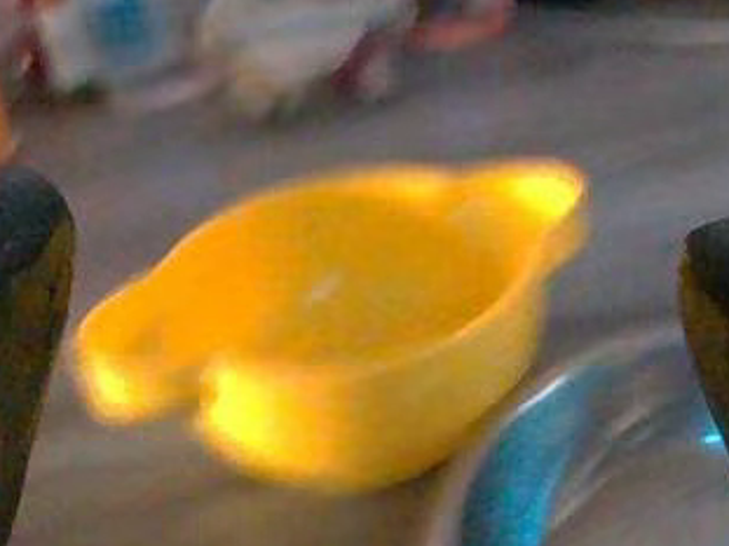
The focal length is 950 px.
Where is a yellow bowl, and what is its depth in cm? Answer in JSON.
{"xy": [345, 319], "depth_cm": 28.0}
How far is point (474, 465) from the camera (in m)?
0.208
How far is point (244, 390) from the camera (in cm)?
21.6
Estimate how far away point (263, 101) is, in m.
0.486
